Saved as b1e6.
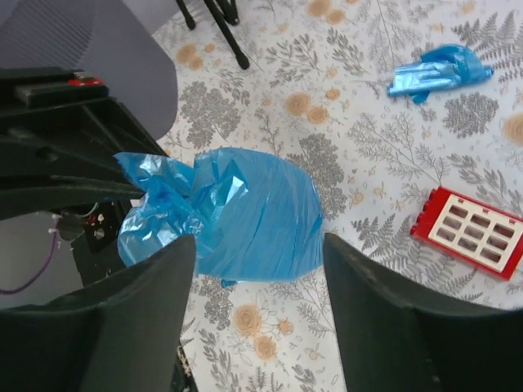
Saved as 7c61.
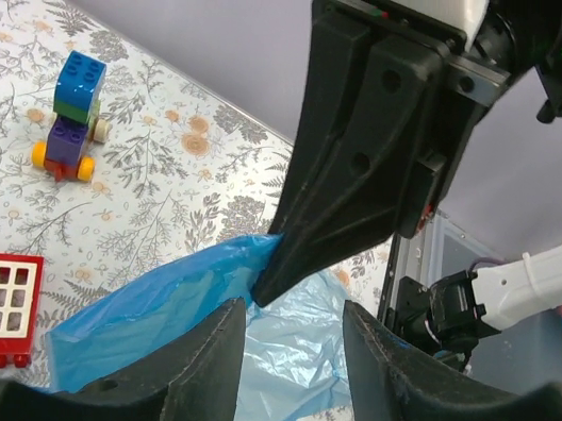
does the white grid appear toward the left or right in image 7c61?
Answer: left
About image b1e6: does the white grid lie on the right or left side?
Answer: right
